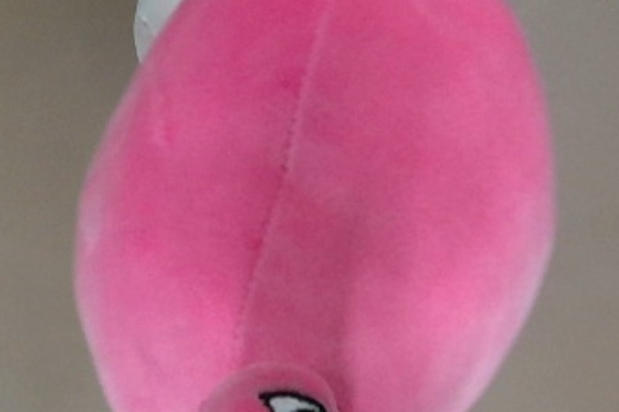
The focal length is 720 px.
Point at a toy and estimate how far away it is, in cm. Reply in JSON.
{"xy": [316, 222], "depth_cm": 16.4}
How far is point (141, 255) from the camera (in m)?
0.17
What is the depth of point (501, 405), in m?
0.75
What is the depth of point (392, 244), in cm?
16.8
